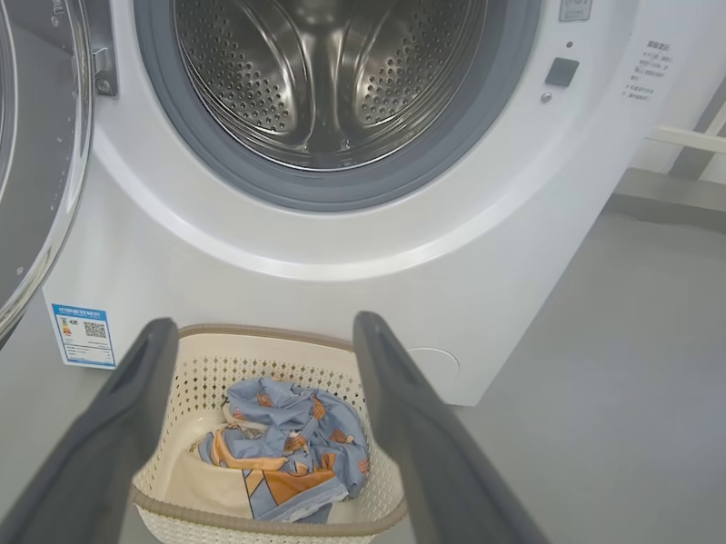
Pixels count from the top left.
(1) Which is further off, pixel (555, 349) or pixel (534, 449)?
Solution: Pixel (555, 349) is the more distant one.
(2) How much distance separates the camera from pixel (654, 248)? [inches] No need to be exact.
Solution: Maybe 49 inches.
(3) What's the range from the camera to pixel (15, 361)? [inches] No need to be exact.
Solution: That's 21 inches.
